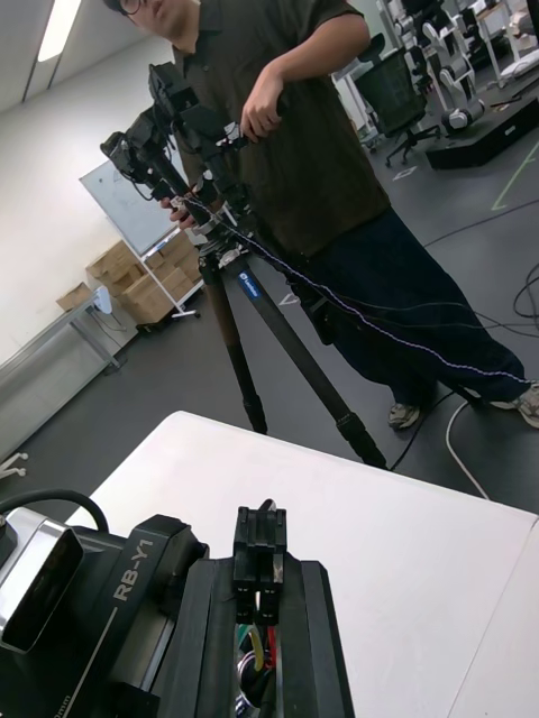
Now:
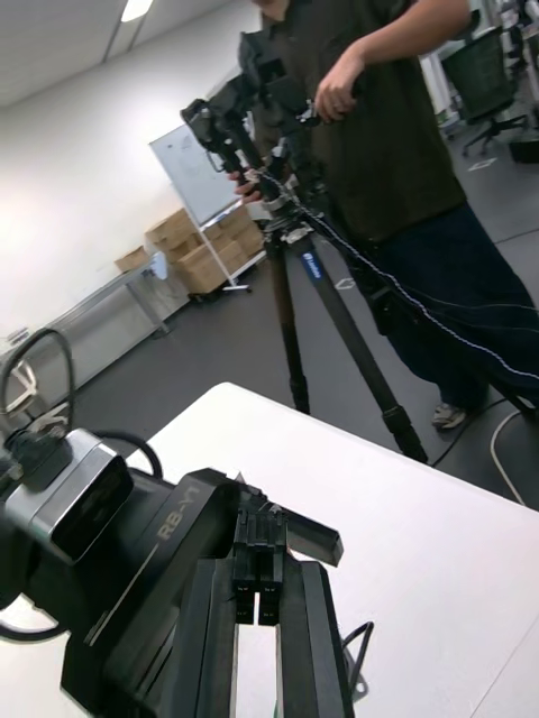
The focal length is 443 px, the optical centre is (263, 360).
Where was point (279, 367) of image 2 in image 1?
[235, 388]
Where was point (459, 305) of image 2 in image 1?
[397, 308]
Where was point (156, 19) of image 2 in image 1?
[73, 57]
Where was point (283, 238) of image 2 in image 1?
[217, 261]
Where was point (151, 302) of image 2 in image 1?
[98, 338]
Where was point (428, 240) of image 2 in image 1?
[359, 249]
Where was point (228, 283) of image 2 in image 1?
[175, 310]
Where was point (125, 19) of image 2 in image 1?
[41, 59]
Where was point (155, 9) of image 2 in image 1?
[71, 47]
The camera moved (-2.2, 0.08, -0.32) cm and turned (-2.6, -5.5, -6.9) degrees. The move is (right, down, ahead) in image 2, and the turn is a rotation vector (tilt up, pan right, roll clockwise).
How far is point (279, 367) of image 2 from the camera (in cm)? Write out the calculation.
Same point in image 1: (235, 388)
Lens distortion: small
Corrected for the turn = (235, 388) rotated by (2.6, 5.5, 6.9) degrees = (276, 367)
Disparity in x = 276 - 279 = -3 px, too small to triangulate
Estimated depth ≈ 291.7 cm
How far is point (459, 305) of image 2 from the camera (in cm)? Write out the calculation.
Same point in image 1: (397, 308)
Lens distortion: small
Corrected for the turn = (397, 308) rotated by (2.6, 5.5, 6.9) degrees = (453, 305)
Disparity in x = 453 - 459 = -6 px, too small to triangulate
Estimated depth ≈ 119.9 cm
